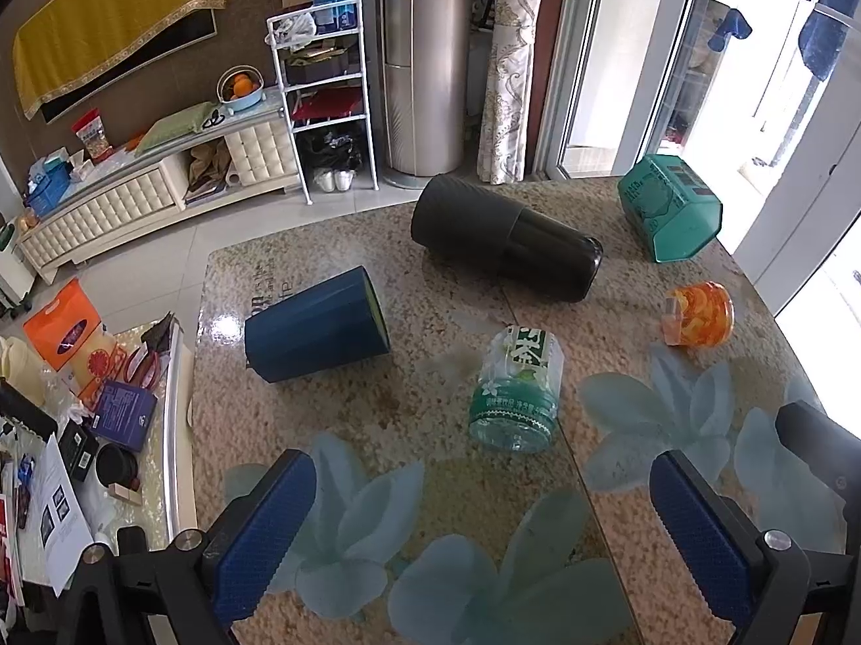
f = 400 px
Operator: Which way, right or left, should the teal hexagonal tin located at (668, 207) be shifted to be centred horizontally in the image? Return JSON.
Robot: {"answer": "left"}
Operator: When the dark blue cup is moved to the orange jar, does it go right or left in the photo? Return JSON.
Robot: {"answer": "right"}
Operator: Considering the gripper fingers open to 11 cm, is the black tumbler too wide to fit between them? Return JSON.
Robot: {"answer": false}
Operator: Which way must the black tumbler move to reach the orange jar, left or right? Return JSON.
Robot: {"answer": "right"}
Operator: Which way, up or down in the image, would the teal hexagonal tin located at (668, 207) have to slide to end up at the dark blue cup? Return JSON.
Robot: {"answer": "down"}
